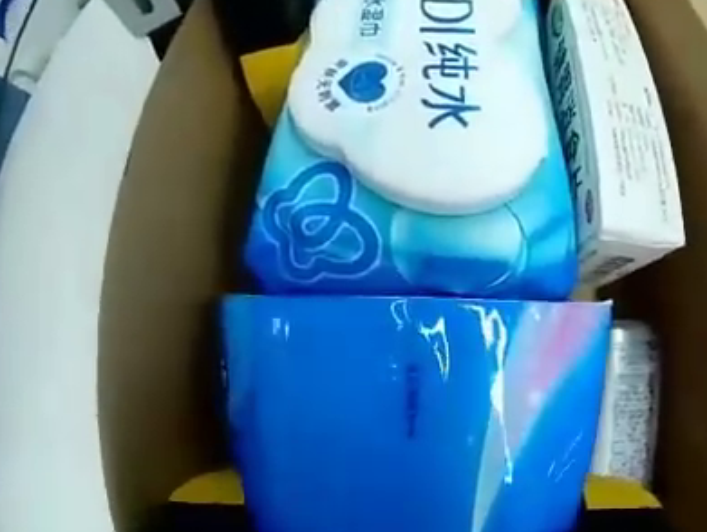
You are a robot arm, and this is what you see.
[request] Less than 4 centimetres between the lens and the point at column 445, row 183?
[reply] no
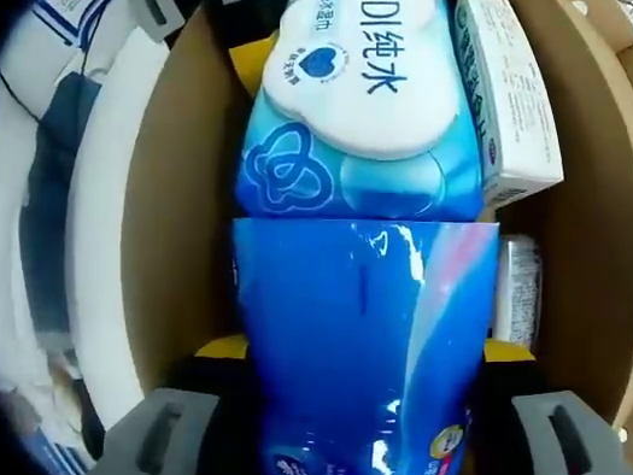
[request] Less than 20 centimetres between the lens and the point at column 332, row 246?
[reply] yes
